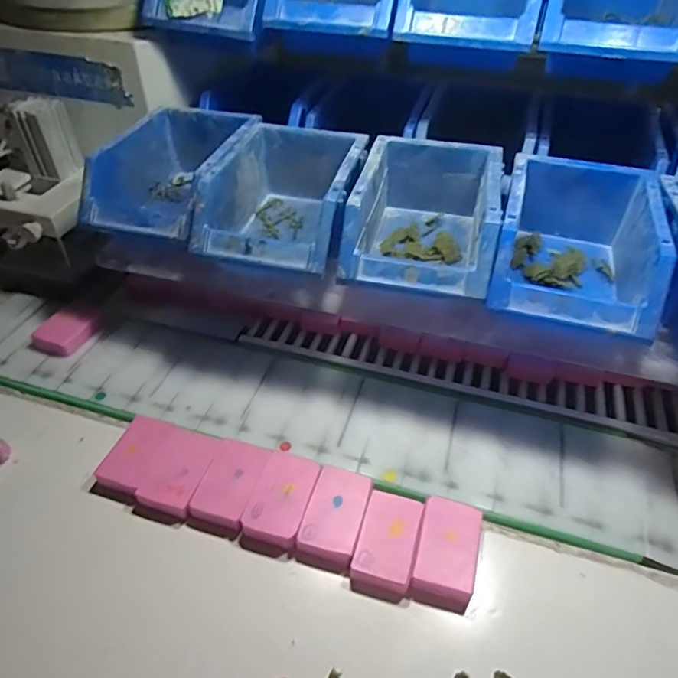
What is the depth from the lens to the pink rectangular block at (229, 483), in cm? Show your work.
Opposite edges: (244, 443), (208, 531)
Physical span parallel to the image plane ≈ 7.9 cm
Span in pixels = √((244 − 208)² + (531 − 443)²) = 95 px
Focal length ≈ 520 px
Distance from the camera = focal length × physical span ÷ span in pixels = 520 × 7.9 ÷ 95 = 43.2 cm
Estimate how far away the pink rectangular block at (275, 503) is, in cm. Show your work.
Opposite edges: (294, 455), (260, 552)
Physical span parallel to the image plane ≈ 8.4 cm
Span in pixels = √((294 − 260)² + (552 − 455)²) = 103 px
Distance from the camera = focal length × physical span ÷ span in pixels = 520 × 8.4 ÷ 103 = 42.4 cm
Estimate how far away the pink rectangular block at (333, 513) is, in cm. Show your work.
Opposite edges: (349, 471), (317, 567)
Physical span parallel to the image plane ≈ 8.0 cm
Span in pixels = √((349 − 317)² + (567 − 471)²) = 101 px
Distance from the camera = focal length × physical span ÷ span in pixels = 520 × 8.0 ÷ 101 = 41.2 cm
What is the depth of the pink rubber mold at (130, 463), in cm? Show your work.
Opposite edges: (158, 420), (112, 496)
Physical span parallel to the image plane ≈ 7.8 cm
Span in pixels = √((158 − 112)² + (496 − 420)²) = 89 px
Distance from the camera = focal length × physical span ÷ span in pixels = 520 × 7.8 ÷ 89 = 45.6 cm
